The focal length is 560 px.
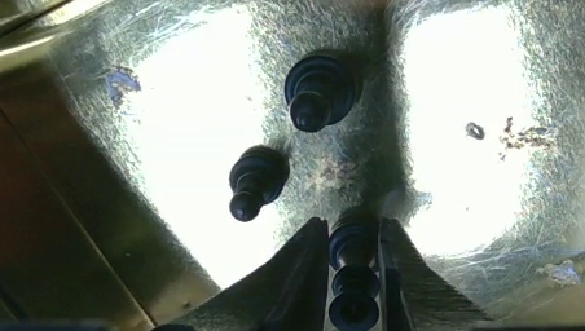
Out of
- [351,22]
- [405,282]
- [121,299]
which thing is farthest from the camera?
[121,299]

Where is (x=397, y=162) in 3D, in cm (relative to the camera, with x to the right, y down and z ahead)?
(3.2, -0.1, 16.3)

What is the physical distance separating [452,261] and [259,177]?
0.066 m

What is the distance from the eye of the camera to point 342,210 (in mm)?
171

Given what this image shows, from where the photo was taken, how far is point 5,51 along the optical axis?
16.4cm

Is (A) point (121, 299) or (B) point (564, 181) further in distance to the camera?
(A) point (121, 299)

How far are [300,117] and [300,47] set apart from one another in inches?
1.29

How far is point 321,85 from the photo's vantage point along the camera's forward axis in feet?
0.480

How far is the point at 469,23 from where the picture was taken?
14.6 centimetres

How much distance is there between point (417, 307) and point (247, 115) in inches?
3.64

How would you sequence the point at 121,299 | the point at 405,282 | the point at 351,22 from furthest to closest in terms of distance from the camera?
the point at 121,299, the point at 351,22, the point at 405,282

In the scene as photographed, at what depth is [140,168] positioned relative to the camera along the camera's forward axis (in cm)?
17.4

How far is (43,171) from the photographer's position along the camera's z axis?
6.82 inches

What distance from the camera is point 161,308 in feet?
0.627

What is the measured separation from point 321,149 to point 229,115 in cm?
2.8

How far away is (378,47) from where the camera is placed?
0.152 meters

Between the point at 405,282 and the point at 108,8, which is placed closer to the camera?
the point at 405,282

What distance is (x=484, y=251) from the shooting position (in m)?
0.170

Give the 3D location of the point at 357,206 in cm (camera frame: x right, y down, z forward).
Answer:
(2.0, 1.2, 16.9)

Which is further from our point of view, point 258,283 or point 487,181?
point 487,181

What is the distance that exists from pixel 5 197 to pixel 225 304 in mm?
92

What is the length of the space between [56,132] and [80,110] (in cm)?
1.0

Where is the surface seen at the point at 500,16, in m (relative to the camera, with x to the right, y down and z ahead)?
(0.056, -0.041, 0.144)
